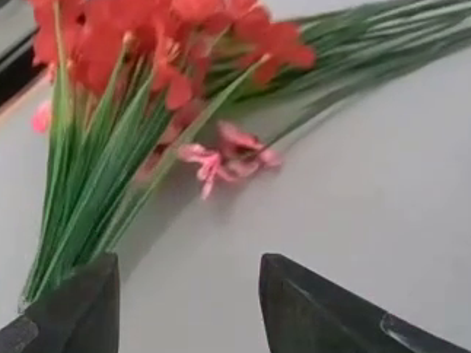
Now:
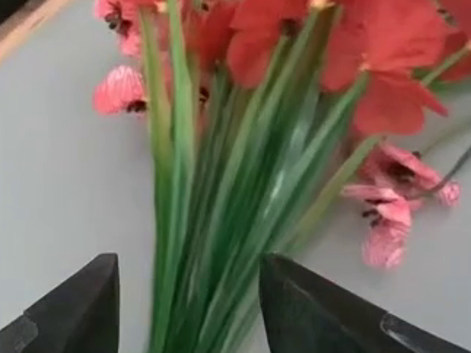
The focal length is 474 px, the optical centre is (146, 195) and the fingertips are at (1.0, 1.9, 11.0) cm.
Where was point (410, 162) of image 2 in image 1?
[248, 142]
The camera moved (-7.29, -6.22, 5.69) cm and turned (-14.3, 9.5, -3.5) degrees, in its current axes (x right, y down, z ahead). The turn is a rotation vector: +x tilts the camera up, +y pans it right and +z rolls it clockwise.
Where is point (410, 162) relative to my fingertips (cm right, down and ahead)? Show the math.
Match in image 1: (248, 142)
Lens distortion: small
Without the rotation = (248, 142) rotated by (14.3, -9.5, 3.5) degrees = (178, 23)
Parallax in x = 178 − 410 = -232 px
Pixels from centre = 178 − 146 = 32 px
Depth = (focal length × move right − pixels from centre × move ahead) ÷ parallax = (474 × (-7.29) − 32 × 5.69) ÷ (-232) = (-3455.46 − 182.08) ÷ (-232) = -3637.54 ÷ (-232) = 15.7 cm
Right of the camera = (x − centre x) × depth ÷ focal length = (410 − 146) × 15.7 ÷ 474 = 8.7 cm
Down from the camera = (y − centre y) × depth ÷ focal length = (162 − 195) × 15.7 ÷ 474 = -1.1 cm
From the fingertips = (right, down, depth) − fingertips = (8.7, -1.1, 15.7) − (1.0, 1.9, 11.0) = (7.7, -3.0, 4.7) cm
Between the fingers? no
